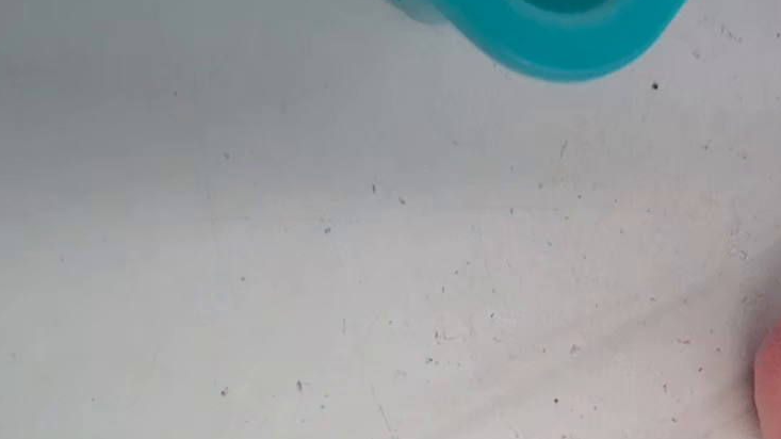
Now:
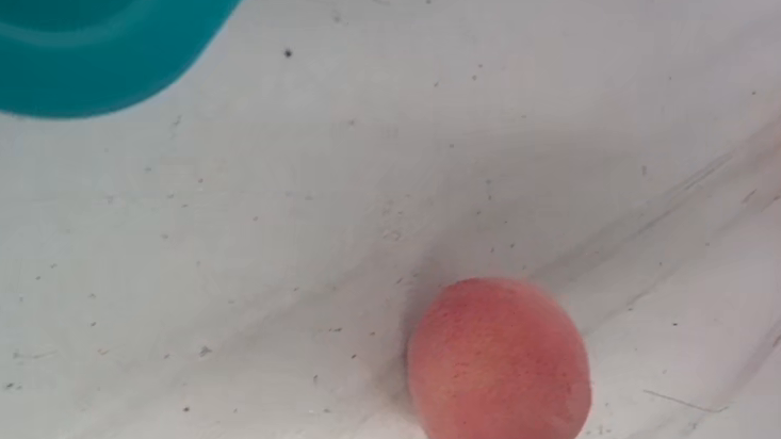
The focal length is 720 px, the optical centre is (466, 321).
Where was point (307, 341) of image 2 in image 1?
[660, 349]
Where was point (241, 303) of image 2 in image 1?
[605, 307]
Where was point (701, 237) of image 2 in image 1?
out of view
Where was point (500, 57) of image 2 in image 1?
out of view
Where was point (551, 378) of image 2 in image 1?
out of view
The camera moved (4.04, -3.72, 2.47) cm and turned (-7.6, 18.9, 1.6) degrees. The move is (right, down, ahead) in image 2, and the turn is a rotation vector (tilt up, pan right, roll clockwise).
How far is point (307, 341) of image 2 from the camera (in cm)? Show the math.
In image 1: (660, 349)
Lens distortion: small
Corrected for the turn = (660, 349) rotated by (7.6, -18.9, -1.6) degrees = (417, 251)
Shift in x = 417 − 307 = 110 px
Pixels from centre = 417 − 466 = -49 px
Depth = (focal length × move right − pixels from centre × move ahead) ÷ shift = (720 × 4.04 − (-49) × 2.47) ÷ 110 = (2908.8 − (-121.03)) ÷ 110 = 3029.83 ÷ 110 = 27.5 cm
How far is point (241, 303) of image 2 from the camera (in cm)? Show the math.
In image 1: (605, 307)
Lens distortion: small
Corrected for the turn = (605, 307) rotated by (7.6, -18.9, -1.6) degrees = (363, 210)
Shift in x = 363 − 241 = 122 px
Pixels from centre = 363 − 466 = -103 px
Depth = (focal length × move right − pixels from centre × move ahead) ÷ shift = (720 × 4.04 − (-103) × 2.47) ÷ 122 = (2908.8 − (-254.41)) ÷ 122 = 3163.21 ÷ 122 = 25.9 cm
